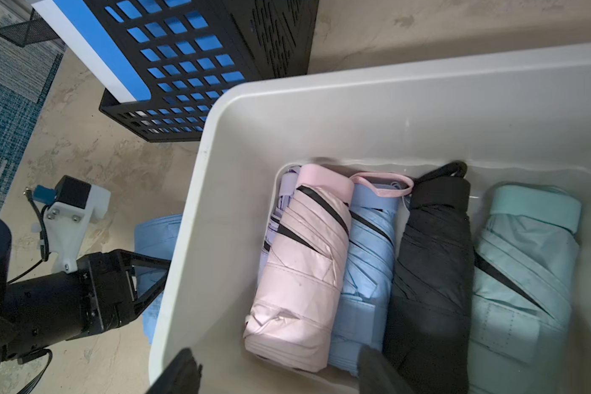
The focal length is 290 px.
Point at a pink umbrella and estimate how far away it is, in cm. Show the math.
Pixel: (301, 270)
Endpoints: (282, 364), (321, 166)
Span in the image = √((321 - 282)² + (364 - 166)²) = 202 px
Actual span ≈ 15.4 cm
Distance from the camera = focal length · actual span / span in the image = 290 · 15.4 / 202 = 22.1 cm
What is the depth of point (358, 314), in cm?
23.2
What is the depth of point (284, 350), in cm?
20.3
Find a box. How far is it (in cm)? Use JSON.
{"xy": [403, 77], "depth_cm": 17.6}
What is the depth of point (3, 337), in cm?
19.4
